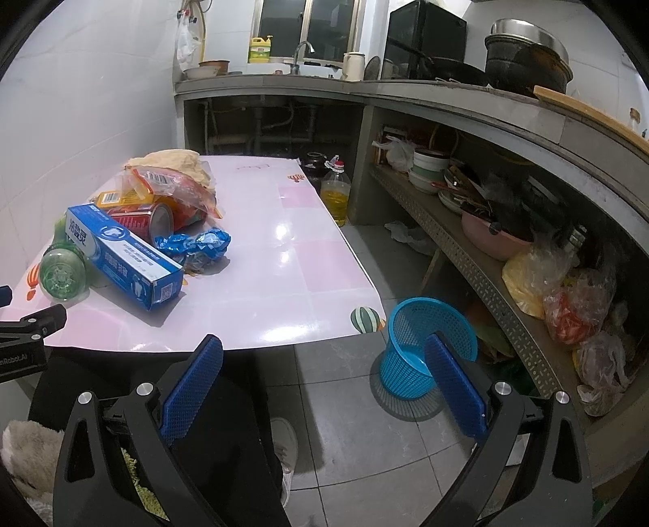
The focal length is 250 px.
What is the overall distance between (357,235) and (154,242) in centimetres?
110.6

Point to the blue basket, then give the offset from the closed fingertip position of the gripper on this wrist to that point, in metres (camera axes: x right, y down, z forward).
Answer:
[409,330], offset (0.264, 0.151, 0.579)

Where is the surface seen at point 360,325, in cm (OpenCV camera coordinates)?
(3.6, 5.5, 23.1)

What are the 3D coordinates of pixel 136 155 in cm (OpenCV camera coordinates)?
(-69.9, -42.4, 67.2)

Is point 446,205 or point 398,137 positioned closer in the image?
point 446,205

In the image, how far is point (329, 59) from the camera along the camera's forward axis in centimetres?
137.4

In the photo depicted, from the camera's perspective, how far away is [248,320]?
219 millimetres

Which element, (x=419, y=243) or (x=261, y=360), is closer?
(x=261, y=360)

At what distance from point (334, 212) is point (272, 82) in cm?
77.6

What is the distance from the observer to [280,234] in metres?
0.337

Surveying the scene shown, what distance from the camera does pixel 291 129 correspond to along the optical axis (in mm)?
1413

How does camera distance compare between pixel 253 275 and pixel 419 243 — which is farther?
pixel 419 243

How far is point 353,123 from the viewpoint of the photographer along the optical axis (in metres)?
1.462

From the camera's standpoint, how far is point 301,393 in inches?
24.59

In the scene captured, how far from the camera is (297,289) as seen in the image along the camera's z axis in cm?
25.8

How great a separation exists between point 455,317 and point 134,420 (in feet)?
2.351

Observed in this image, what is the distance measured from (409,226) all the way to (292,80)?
1.010m

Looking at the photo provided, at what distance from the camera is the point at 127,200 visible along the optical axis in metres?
0.257
